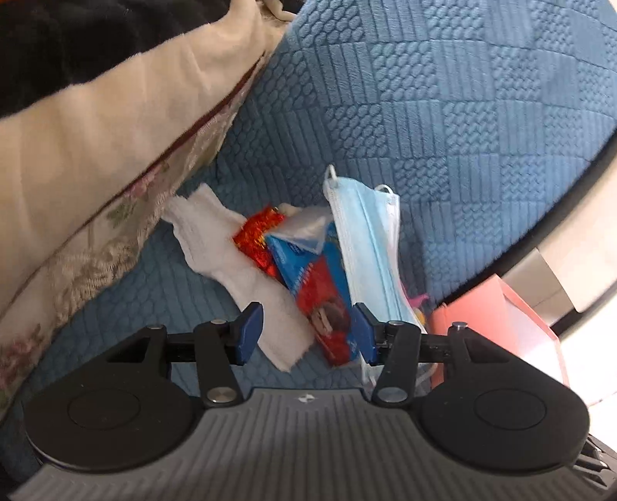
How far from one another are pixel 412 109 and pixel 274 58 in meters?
0.141

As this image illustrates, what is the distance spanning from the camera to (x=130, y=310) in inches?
7.07

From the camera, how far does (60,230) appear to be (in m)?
0.099

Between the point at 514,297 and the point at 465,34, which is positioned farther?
the point at 514,297

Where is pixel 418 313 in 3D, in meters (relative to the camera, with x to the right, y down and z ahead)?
(0.133, 0.087, 0.328)

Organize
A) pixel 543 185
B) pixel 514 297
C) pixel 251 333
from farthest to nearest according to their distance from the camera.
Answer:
pixel 514 297
pixel 543 185
pixel 251 333

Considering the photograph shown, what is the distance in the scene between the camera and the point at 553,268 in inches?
12.55

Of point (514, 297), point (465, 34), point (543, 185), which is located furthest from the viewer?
point (514, 297)

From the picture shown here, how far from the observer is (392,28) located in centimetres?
20.2

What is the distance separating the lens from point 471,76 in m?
0.215

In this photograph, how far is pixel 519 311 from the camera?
0.341 metres

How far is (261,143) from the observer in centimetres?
28.9

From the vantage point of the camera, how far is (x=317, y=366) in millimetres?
241

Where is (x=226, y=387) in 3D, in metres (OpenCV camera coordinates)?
(-0.020, 0.035, 0.062)

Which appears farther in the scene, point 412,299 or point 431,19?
point 412,299

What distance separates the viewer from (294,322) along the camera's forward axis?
250 millimetres

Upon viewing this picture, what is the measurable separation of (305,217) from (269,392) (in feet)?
0.665

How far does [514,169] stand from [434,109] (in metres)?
0.117

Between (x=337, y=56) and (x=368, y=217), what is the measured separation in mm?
154

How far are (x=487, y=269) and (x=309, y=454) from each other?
37.0 centimetres

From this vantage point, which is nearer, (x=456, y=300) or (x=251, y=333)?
(x=251, y=333)

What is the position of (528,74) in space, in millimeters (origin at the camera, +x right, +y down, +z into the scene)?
(225, -173, 192)

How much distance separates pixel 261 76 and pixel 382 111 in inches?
4.84
